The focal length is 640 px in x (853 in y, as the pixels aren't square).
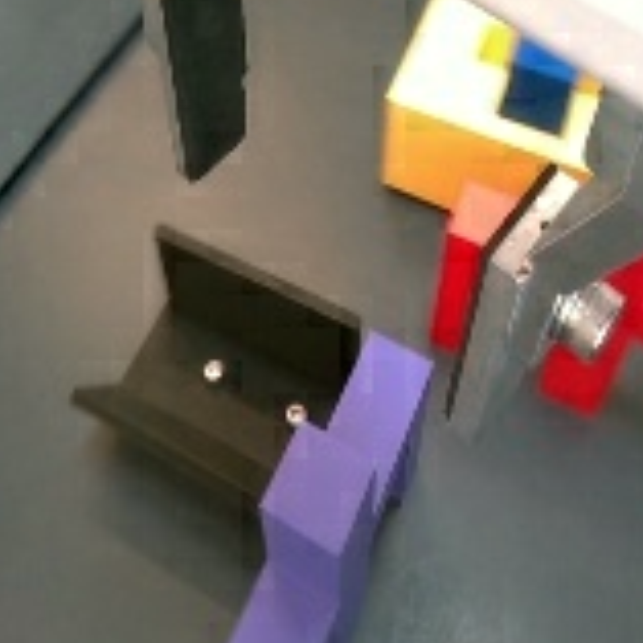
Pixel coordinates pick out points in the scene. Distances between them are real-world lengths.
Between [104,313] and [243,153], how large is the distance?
0.131 m

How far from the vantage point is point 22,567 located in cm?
30.6

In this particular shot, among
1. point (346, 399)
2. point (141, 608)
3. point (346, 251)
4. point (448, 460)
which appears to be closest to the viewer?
point (346, 399)

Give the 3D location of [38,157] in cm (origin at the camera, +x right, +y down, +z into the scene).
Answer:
(-20.0, -8.6, 45.0)

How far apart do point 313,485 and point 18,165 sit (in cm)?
32.7

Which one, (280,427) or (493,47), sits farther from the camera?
(493,47)

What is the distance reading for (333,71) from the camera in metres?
0.490

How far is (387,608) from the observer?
29.7 centimetres

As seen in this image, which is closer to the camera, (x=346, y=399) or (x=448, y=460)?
(x=346, y=399)

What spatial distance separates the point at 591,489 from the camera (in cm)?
32.6

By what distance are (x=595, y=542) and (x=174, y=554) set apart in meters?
0.208

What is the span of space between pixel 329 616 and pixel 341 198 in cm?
24.4

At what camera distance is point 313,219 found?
0.418m

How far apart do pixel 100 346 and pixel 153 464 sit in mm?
73

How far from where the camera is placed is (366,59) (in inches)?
19.54

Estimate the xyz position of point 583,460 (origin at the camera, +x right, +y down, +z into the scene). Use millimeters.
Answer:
(136, 55, 334)

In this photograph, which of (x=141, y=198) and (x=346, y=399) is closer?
(x=346, y=399)

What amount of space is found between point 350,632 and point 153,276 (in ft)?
0.683

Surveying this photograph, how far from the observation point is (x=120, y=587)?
302mm

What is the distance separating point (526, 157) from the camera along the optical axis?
371 mm

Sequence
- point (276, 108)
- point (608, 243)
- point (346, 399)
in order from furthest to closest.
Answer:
point (276, 108), point (346, 399), point (608, 243)

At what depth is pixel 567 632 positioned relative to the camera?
291mm

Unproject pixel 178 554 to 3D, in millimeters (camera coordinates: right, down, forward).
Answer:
(-72, 87, 310)
